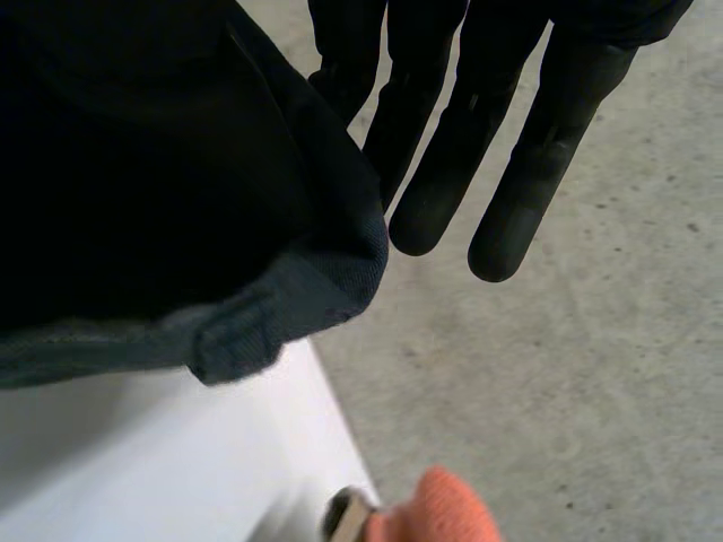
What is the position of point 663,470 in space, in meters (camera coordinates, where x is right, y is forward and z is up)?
(0.340, 0.490, -0.226)

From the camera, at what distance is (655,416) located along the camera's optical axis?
48.9 cm

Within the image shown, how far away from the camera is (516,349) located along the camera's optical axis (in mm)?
512

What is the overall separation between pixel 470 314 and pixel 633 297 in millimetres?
177

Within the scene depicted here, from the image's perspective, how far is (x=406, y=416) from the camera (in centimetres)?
53.9

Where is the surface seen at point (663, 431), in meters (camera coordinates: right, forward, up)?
(0.339, 0.488, -0.183)

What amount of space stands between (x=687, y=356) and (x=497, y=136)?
0.319 meters

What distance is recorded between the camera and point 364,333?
54.3 cm

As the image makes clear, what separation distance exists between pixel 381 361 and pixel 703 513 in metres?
0.387

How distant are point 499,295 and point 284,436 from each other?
0.285 meters

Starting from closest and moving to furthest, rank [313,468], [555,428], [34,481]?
[34,481] < [313,468] < [555,428]

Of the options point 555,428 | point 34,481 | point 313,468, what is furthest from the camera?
point 555,428

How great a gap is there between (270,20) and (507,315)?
458mm

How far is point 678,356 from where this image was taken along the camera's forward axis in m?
0.482

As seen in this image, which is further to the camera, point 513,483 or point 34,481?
point 513,483

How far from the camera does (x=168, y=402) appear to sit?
263 millimetres

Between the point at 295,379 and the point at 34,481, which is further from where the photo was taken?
the point at 295,379

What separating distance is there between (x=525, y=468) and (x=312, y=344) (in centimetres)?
29.0

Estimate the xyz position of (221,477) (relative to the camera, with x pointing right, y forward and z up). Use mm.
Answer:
(-86, 281, -133)

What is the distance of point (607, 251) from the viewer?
0.491m

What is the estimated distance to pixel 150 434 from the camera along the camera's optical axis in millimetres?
239

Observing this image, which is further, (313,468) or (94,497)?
(313,468)

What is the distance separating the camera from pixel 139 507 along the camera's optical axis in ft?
0.699
